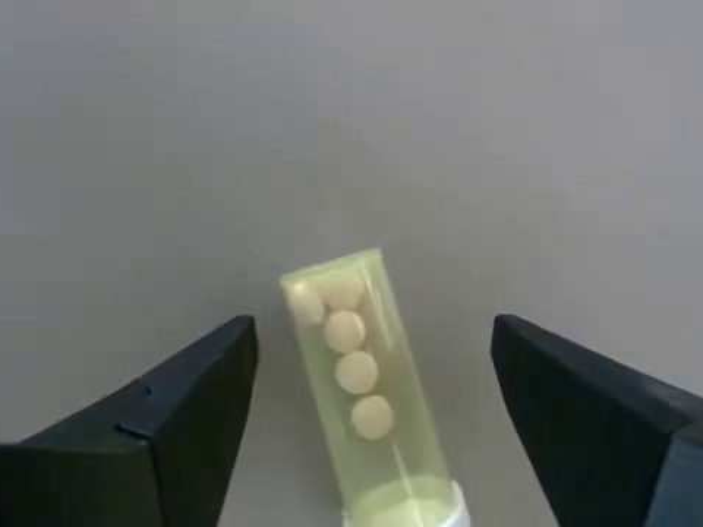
[INFO] point (636, 129) depth value: 128 mm
[INFO] the grey desk near (93, 147) depth value: 111 mm
[INFO] point (10, 32) depth value: 108 mm
[INFO] point (141, 75) depth value: 111 mm
[INFO] point (87, 236) depth value: 111 mm
[INFO] point (230, 283) depth value: 115 mm
[INFO] depth to point (646, 128): 128 mm
